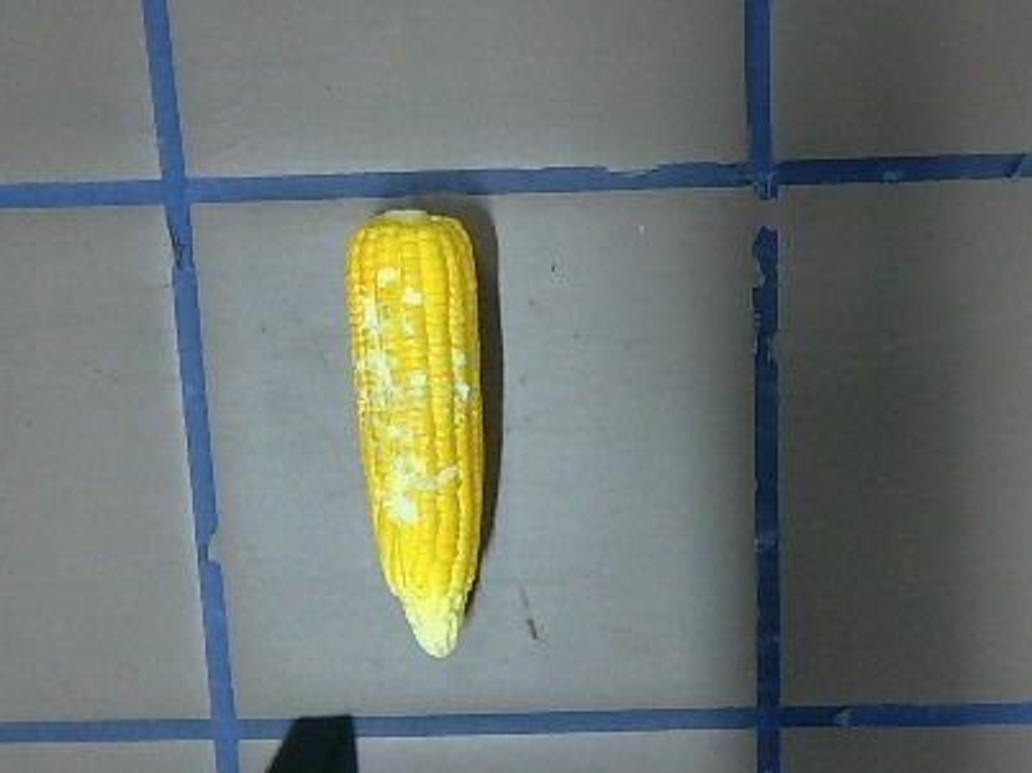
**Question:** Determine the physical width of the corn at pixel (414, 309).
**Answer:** Close to 1.8 inches.

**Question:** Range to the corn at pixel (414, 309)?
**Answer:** 17.2 inches or so.

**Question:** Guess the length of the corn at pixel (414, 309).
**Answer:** Around 7.0 inches, longest side.

